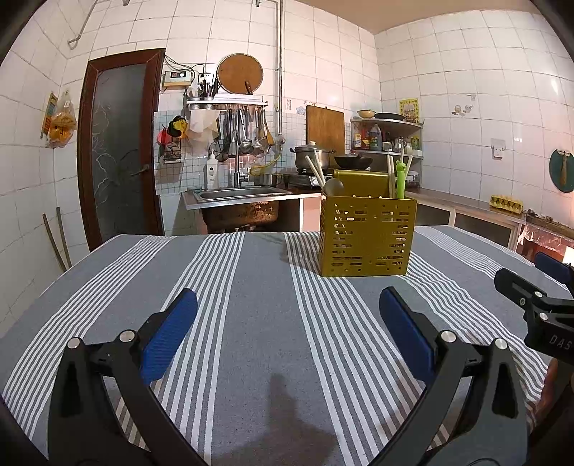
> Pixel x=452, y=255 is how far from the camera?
38.6 cm
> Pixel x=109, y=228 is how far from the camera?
124.4 cm
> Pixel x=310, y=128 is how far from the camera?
176.8 cm
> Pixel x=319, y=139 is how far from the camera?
184.0 cm
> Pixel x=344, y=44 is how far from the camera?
171.0 cm
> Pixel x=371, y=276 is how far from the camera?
34.4 cm
